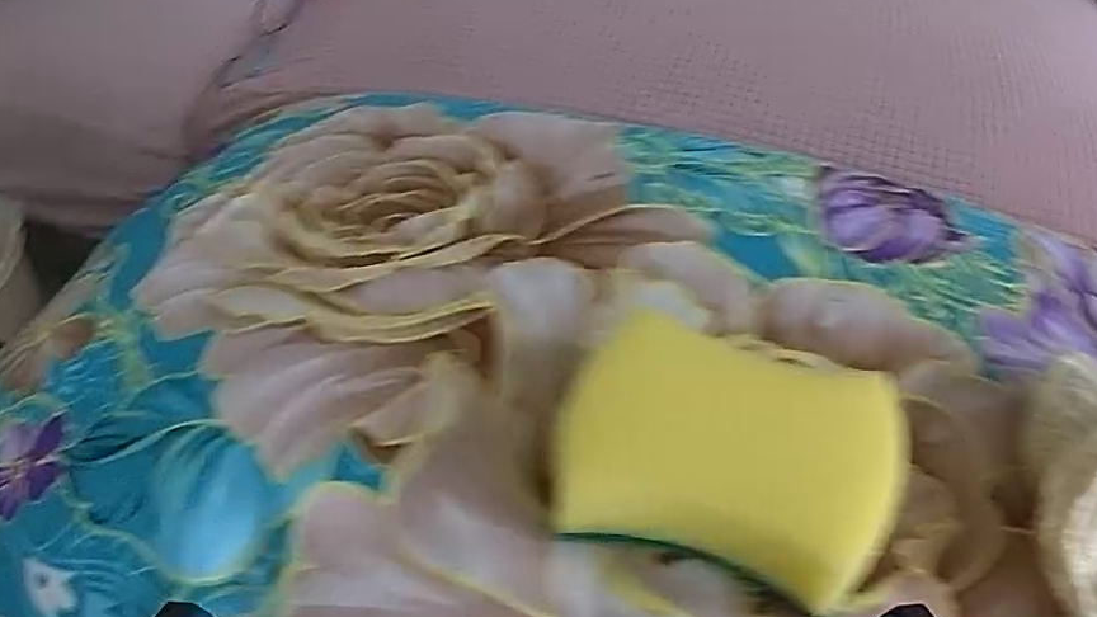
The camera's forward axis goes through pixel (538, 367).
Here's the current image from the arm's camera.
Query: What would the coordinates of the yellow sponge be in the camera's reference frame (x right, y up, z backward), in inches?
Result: (2.0, -0.8, -8.2)
